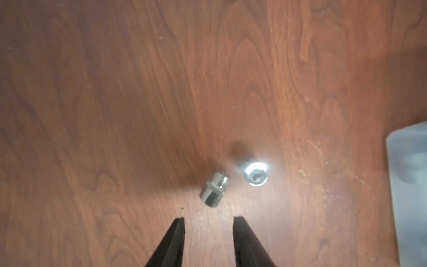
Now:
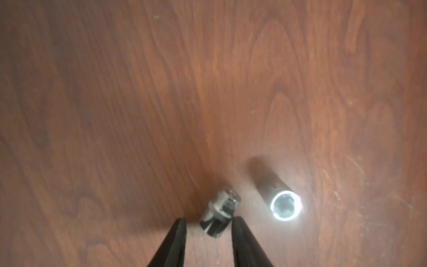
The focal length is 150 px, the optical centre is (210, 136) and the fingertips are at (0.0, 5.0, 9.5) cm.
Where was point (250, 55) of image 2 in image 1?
[230, 65]
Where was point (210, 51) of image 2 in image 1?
[200, 61]
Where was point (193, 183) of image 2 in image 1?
[188, 162]
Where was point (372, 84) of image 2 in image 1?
[322, 85]
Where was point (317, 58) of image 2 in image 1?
[279, 66]
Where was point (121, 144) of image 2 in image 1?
[133, 131]
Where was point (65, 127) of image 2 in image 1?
[91, 119]
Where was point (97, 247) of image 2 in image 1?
[111, 216]
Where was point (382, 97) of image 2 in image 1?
[331, 95]
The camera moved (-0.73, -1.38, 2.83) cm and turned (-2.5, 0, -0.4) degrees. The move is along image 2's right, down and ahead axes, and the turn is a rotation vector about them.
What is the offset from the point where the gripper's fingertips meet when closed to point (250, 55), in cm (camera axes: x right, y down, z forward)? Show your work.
In image 1: (230, 65)
Lens distortion: small
With the camera's turn undone = (230, 65) rotated by (2.5, 0, 0.4) degrees = (231, 57)
Disparity in x = 231 - 250 = -19 px
Pixels from centre = 231 - 210 = 21 px
Depth = (focal length · move right - pixels from centre · move ahead) / disparity = (150 · (-0.73) - 21 · 2.83) / (-19) = (-109.5 - 59.43) / (-19) = -168.93 / (-19) = 8.9 cm
Right of the camera ≈ 2.4 cm
Down from the camera ≈ -4.5 cm
From the fingertips = (right, down, depth) - fingertips = (2.4, -4.5, 8.9) - (0.0, 5.0, 9.5) = (2.4, -9.5, -0.6) cm
Between the fingers? no
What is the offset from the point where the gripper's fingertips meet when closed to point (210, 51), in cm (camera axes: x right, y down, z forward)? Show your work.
In image 1: (200, 61)
Lens distortion: small
With the camera's turn undone = (200, 61) rotated by (2.5, 0, 0.4) degrees = (200, 53)
Disparity in x = 200 - 210 = -10 px
Pixels from centre = 200 - 210 = -10 px
Depth = (focal length · move right - pixels from centre · move ahead) / disparity = (150 · (-0.73) - (-10) · 2.83) / (-10) = (-109.5 - (-28.3)) / (-10) = -81.2 / (-10) = 8.1 cm
Right of the camera ≈ 0.0 cm
Down from the camera ≈ -4.4 cm
From the fingertips = (right, down, depth) - fingertips = (0.0, -4.4, 8.1) - (0.0, 5.0, 9.5) = (0.0, -9.4, -1.4) cm
Between the fingers? no
